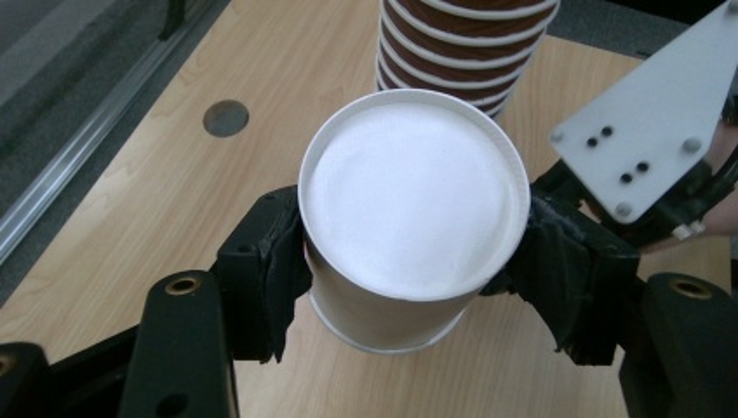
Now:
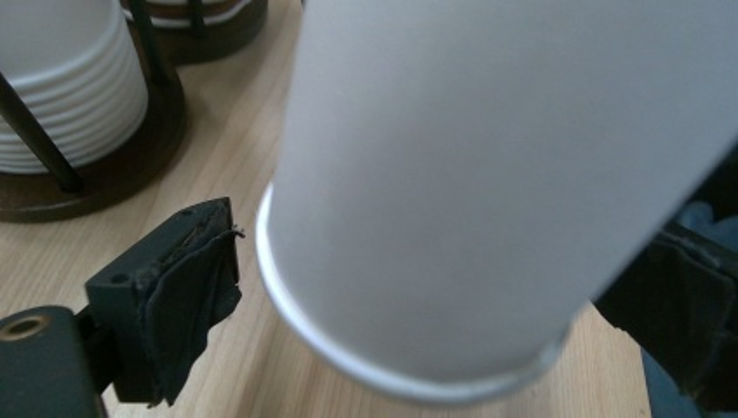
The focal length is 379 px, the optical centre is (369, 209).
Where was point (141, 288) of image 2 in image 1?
on the gripper
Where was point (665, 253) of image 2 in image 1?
on the gripper
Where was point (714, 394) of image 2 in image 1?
on the gripper
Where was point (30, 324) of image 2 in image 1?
on the gripper
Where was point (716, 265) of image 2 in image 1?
on the gripper
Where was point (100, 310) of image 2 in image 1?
on the gripper
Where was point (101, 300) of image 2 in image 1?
on the gripper
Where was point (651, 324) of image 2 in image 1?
on the gripper
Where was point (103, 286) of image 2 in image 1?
on the gripper
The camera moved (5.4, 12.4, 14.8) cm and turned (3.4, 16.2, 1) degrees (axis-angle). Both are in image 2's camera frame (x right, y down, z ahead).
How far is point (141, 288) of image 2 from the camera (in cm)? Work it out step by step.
Same point in image 1: it moves with the camera, so can't triangulate
Estimated depth ≈ 6.1 cm
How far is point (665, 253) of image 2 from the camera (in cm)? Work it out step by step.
Same point in image 1: it moves with the camera, so can't triangulate
Estimated depth ≈ 7.1 cm
